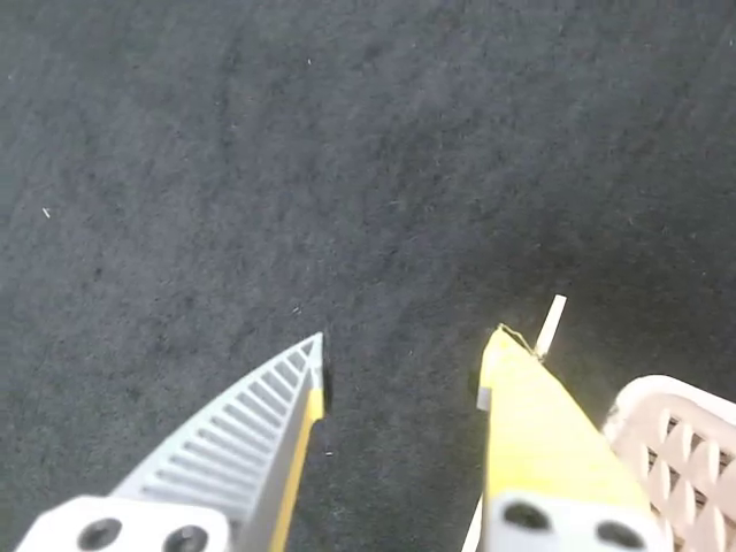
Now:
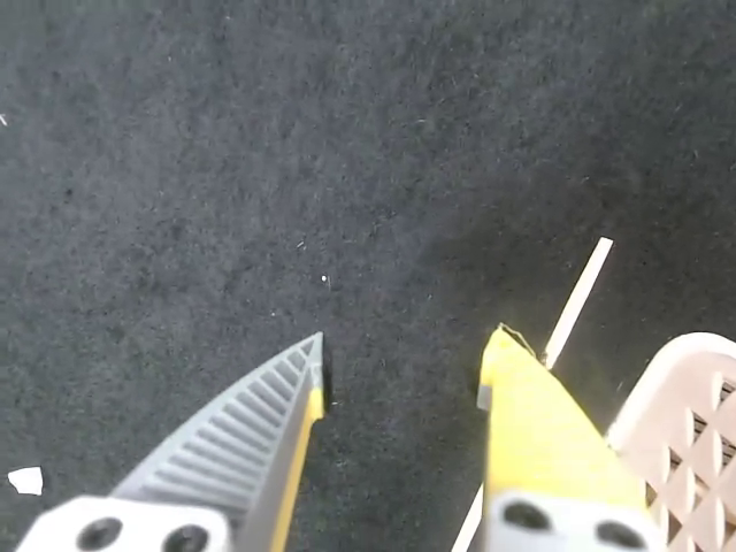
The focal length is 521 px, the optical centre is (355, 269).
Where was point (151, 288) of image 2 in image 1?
[166, 352]
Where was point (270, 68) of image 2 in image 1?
[268, 164]
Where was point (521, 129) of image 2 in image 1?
[478, 206]
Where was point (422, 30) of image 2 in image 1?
[391, 131]
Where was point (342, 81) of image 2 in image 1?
[327, 172]
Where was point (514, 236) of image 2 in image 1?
[481, 296]
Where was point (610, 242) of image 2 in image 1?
[564, 298]
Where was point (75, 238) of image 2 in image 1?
[102, 310]
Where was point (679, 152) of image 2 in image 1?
[615, 220]
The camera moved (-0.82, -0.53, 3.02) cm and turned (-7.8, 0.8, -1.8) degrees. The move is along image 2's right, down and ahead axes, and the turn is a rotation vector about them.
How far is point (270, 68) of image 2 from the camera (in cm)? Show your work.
Same point in image 1: (268, 164)
Lens distortion: small
Corrected for the turn = (268, 164) rotated by (7.8, -0.8, 1.8) degrees = (262, 84)
Disparity in y = 84 − 68 = 16 px
Pixels from centre = 84 − 269 = -185 px
Depth = (focal length × move down − pixels from centre × move ahead) / disparity = (521 × (-0.53) − (-185) × 3.02) / 16 = (-276.13 − (-558.7)) / 16 = 282.57 / 16 = 17.7 cm
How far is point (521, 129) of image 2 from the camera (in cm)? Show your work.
Same point in image 1: (478, 206)
Lens distortion: small
Corrected for the turn = (478, 206) rotated by (7.8, -0.8, 1.8) degrees = (476, 137)
Disparity in x = 476 − 521 = -45 px
Pixels from centre = 476 − 355 = 121 px
Depth = (focal length × move right − pixels from centre × move ahead) / disparity = (521 × (-0.82) − 121 × 3.02) / (-45) = (-427.22 − 365.42) / (-45) = -792.64 / (-45) = 17.6 cm
